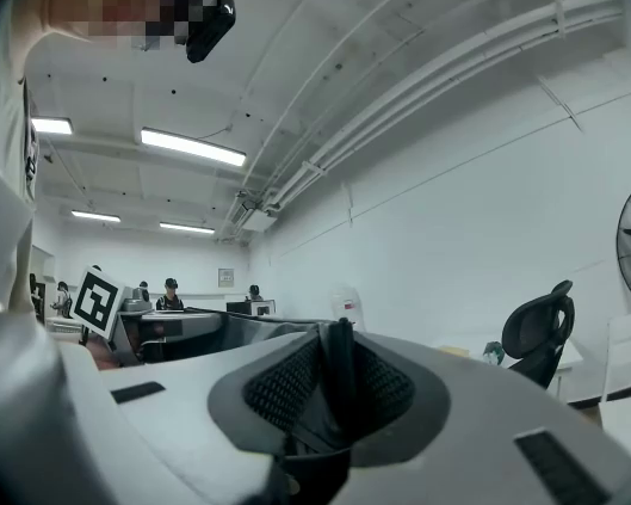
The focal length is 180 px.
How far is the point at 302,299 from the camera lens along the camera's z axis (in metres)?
3.058

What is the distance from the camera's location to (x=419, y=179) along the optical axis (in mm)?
1584

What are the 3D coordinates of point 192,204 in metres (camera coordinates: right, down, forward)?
(-2.850, -1.070, 3.694)

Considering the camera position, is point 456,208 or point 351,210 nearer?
point 456,208

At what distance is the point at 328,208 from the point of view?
2.704 metres

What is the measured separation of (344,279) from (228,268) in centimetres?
402.0

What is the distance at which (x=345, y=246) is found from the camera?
7.733 ft

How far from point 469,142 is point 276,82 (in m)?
2.406

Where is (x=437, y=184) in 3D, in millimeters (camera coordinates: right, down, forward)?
(1158, -653, 1431)

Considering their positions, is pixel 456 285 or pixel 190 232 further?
pixel 190 232

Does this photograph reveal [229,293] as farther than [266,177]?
Yes

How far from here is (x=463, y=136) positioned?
119.3 centimetres

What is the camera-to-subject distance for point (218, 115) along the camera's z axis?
6.929 feet

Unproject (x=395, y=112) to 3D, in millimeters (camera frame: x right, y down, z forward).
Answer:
(743, -1343, 1348)

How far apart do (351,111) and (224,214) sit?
360.5 centimetres

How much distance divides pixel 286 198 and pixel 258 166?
1035 mm

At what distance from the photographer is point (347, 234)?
7.684ft

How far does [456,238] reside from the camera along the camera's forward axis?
1.284 metres

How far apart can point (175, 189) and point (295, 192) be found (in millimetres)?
2662

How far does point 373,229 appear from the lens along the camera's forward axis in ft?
6.596

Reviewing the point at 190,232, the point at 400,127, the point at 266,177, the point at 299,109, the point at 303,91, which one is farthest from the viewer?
the point at 190,232

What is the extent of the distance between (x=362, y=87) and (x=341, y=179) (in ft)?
4.450

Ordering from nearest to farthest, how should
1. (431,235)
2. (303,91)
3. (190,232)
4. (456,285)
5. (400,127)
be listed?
(456,285) → (431,235) → (400,127) → (303,91) → (190,232)
